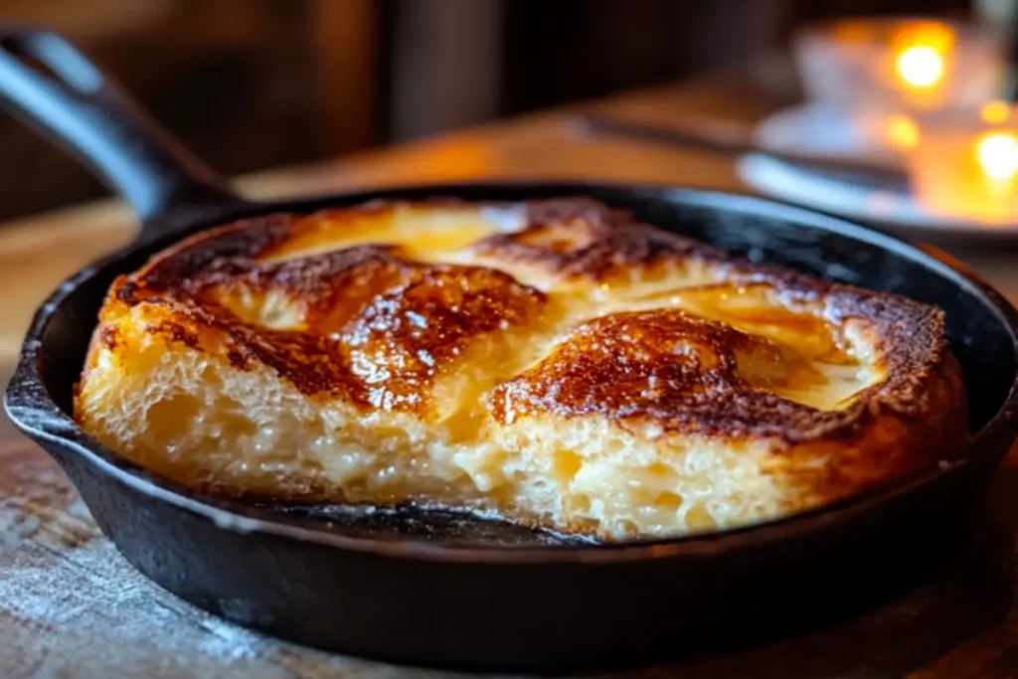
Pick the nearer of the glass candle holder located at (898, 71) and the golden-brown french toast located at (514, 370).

The golden-brown french toast.

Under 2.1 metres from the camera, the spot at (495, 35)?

Yes.

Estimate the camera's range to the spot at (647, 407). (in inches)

Approx. 13.8 inches.

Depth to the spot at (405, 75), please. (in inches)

Approx. 39.6 inches.

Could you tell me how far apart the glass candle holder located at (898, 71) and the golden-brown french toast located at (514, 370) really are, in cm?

Approx. 39.5 centimetres.

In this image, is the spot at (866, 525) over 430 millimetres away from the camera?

No.

